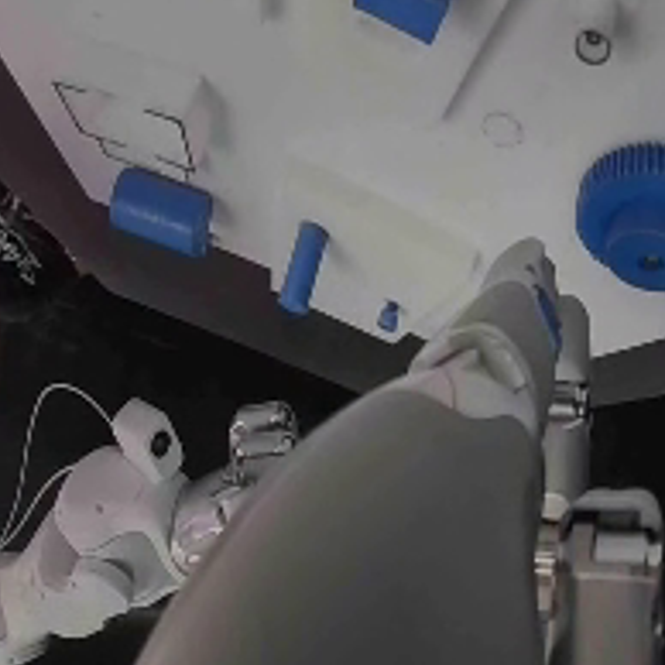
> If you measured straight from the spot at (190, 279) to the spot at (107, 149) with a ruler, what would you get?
28 cm.
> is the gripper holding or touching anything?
There's a bit of blue showing at the grey fingers, so it may be holding a blue part, but most of it is hidden.
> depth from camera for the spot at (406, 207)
22 cm.
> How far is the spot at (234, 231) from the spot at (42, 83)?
15 cm.
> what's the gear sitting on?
It's on the white work surface.
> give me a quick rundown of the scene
A pale work surface holds several blue parts, including a gear, a thick cylinder and a thinner rod. A big grey robot hand or arm reaches in from the bottom, and a white robot arm with a small camera-like module is at the lower left. The area below the surface is dark.
